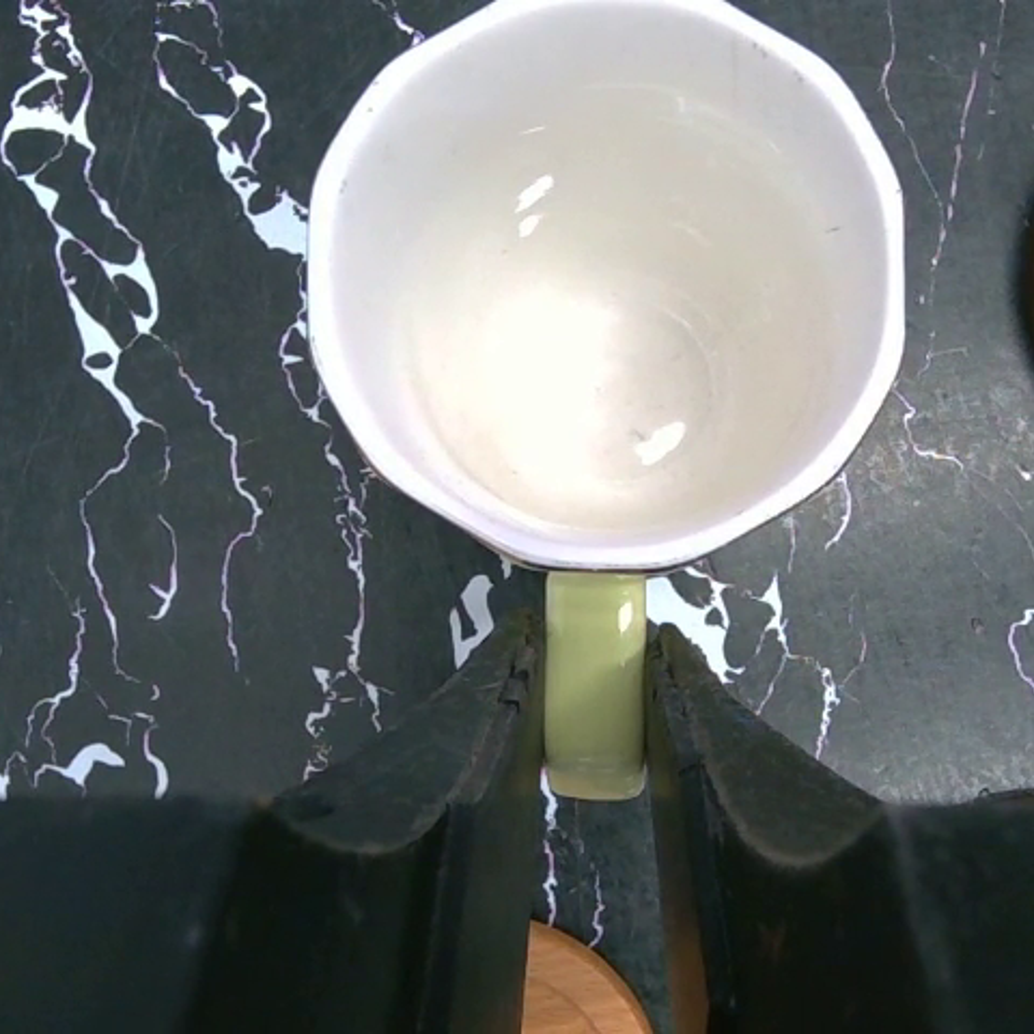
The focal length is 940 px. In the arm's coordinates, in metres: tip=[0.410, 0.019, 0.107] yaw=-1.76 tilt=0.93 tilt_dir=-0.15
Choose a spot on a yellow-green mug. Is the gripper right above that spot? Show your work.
Yellow-green mug: pixel (608, 210)
Where the gripper would land: (593, 636)
Offset right in the picture ≈ 0.002 m
Offset up in the picture ≈ 0.070 m
Picture right, in the arm's axes = (cos(yaw), sin(yaw)) = (cos(-1.76), sin(-1.76)) = (-0.188, -0.982)
Picture up, in the arm's axes = (-sin(yaw), cos(yaw)) = (0.982, -0.188)
Move = offset right × picture right + offset up × picture up = 0.002 × (-0.188, -0.982) + 0.070 × (0.982, -0.188) = (0.068, -0.015) m
Goal = tip + move = (0.410, 0.019) + (0.068, -0.015) = (0.478, 0.004) m
Distance to move = √(0.068² + (-0.015)²) = 0.070 m
Lined up (within 0.02 m)? 0.070 ≥ 0.02, so no
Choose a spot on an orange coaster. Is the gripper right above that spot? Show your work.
Orange coaster: pixel (576, 996)
Where the gripper would land: (593, 636)
Offset right in the picture ≈ -0.008 m
Offset up in the picture ≈ -0.094 m
Picture right, in the arm's axes = (cos(yaw), sin(yaw)) = (cos(-1.76), sin(-1.76)) = (-0.188, -0.982)
Picture up, in the arm's axes = (-sin(yaw), cos(yaw)) = (0.982, -0.188)
Move = offset right × picture right + offset up × picture up = -0.008 × (-0.188, -0.982) + (-0.094) × (0.982, -0.188) = (-0.091, 0.026) m
Goal = tip + move = (0.410, 0.019) + (-0.091, 0.026) = (0.319, 0.045) m
Distance to move = √((-0.091)² + 0.026²) = 0.095 m
Lined up (within 0.02 m)? 0.095 ≥ 0.02, so no
